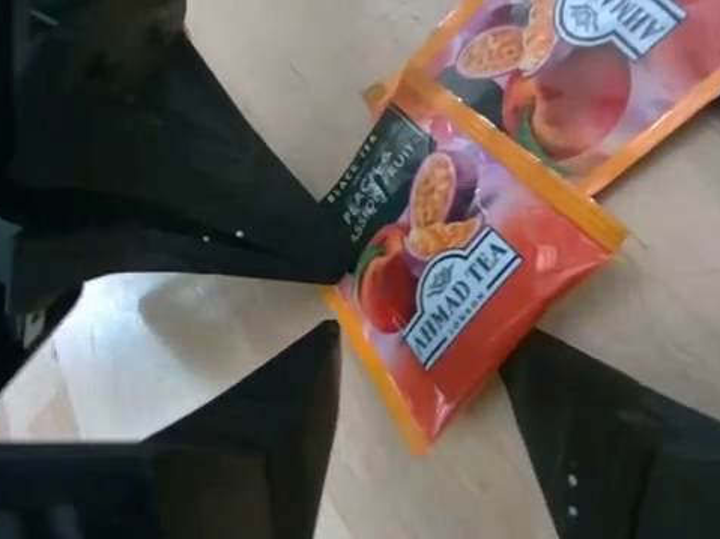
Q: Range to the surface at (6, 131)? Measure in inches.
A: roughly 4.0 in
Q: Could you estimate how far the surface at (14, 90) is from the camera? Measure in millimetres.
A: roughly 95 mm
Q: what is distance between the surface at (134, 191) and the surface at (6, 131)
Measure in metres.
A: roughly 0.026 m
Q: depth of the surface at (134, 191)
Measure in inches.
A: roughly 4.6 in
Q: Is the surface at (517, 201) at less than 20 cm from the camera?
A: yep
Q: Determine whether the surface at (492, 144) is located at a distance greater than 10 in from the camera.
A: nope
